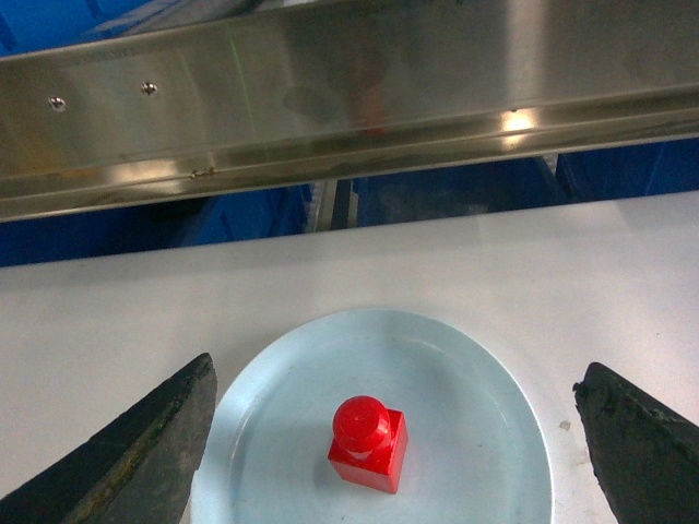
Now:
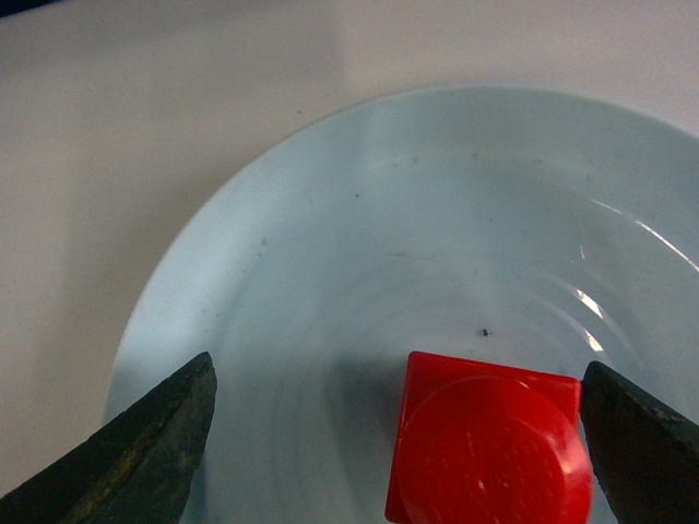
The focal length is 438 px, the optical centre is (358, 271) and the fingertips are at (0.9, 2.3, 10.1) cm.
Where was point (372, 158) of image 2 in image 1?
[347, 335]
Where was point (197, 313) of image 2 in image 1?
[254, 396]
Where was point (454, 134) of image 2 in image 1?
[385, 328]
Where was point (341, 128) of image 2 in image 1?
[334, 320]
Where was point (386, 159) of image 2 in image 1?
[353, 336]
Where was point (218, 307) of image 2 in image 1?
[264, 395]
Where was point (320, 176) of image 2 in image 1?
[322, 339]
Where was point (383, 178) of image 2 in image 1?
[351, 344]
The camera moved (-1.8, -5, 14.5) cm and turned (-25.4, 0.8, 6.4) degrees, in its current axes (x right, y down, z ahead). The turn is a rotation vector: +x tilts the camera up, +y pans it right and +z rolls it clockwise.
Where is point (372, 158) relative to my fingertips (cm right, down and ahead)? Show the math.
Same point in image 1: (347, 335)
Lens distortion: small
Without the rotation = (347, 335) rotated by (25.4, -0.8, -6.4) degrees = (336, 138)
Disparity in x = 336 - 372 = -36 px
Pixels from centre = 336 - 358 = -22 px
Depth = (focal length · move right - pixels from centre · move ahead) / disparity = (438 · (-1.8) - (-22) · 14.5) / (-36) = (-788.4 - (-319)) / (-36) = -469.4 / (-36) = 13.0 cm
Right of the camera = (x - centre x) · depth / focal length = (372 - 358) · 13.0 / 438 = 0.4 cm
Down from the camera = (y - centre y) · depth / focal length = (158 - 271) · 13.0 / 438 = -3.4 cm
Offset = (right, down, depth) - fingertips = (0.4, -3.4, 13.0) - (0.9, 2.3, 10.1) = (-0.5, -5.7, 2.9) cm
Between the fingers? no
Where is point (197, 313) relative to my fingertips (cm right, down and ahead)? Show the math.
Same point in image 1: (254, 396)
Lens distortion: small
Without the rotation = (254, 396) rotated by (25.4, -0.8, -6.4) degrees = (254, 209)
Disparity in y = 209 - 313 = -104 px
Pixels from centre = 209 - 271 = -62 px
Depth = (focal length · move down - pixels from centre · move ahead) / disparity = (438 · (-5) - (-62) · 14.5) / (-104) = (-2190 - (-899)) / (-104) = -1291 / (-104) = 12.4 cm
Right of the camera = (x - centre x) · depth / focal length = (197 - 358) · 12.4 / 438 = -4.6 cm
Down from the camera = (y - centre y) · depth / focal length = (313 - 271) · 12.4 / 438 = 1.2 cm
Offset = (right, down, depth) - fingertips = (-4.6, 1.2, 12.4) - (0.9, 2.3, 10.1) = (-5.5, -1.1, 2.3) cm
Between the fingers? no
